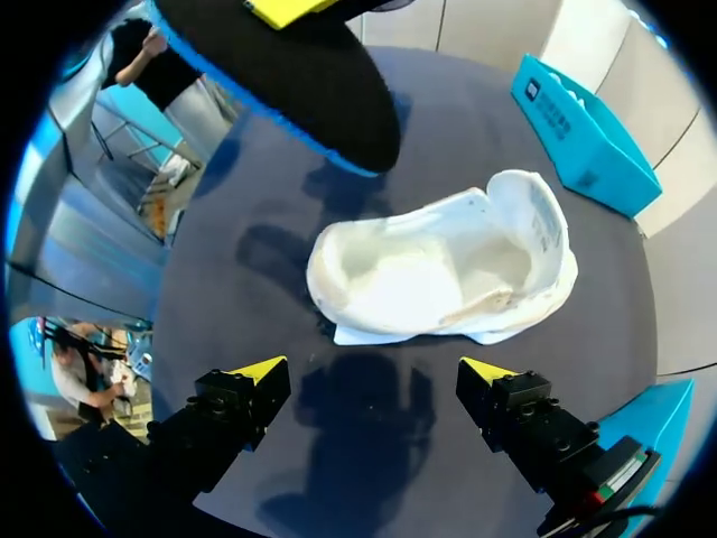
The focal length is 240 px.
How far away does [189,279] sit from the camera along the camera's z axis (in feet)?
0.799

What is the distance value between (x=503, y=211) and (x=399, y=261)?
3.53 inches

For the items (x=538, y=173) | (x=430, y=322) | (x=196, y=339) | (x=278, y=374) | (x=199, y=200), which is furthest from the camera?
(x=538, y=173)

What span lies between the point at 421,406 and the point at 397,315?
0.123m

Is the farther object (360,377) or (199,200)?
(199,200)

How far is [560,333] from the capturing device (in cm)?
22.8

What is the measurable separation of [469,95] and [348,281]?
0.528m

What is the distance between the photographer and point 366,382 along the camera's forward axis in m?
0.215

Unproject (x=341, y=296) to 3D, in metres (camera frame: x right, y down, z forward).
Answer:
(-0.019, 0.012, 0.136)

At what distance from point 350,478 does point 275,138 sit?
0.485m

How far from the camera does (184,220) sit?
0.272 meters

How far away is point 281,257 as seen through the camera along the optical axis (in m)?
0.254

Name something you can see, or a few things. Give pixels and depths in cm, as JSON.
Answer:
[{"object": "insole", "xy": [294, 81], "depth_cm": 5.1}]

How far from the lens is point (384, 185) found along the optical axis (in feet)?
0.942

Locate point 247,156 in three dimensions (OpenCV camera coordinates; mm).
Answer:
(-208, -195, 310)

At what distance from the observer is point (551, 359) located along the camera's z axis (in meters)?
0.219

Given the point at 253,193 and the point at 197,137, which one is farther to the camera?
the point at 197,137

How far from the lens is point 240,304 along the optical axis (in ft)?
0.774
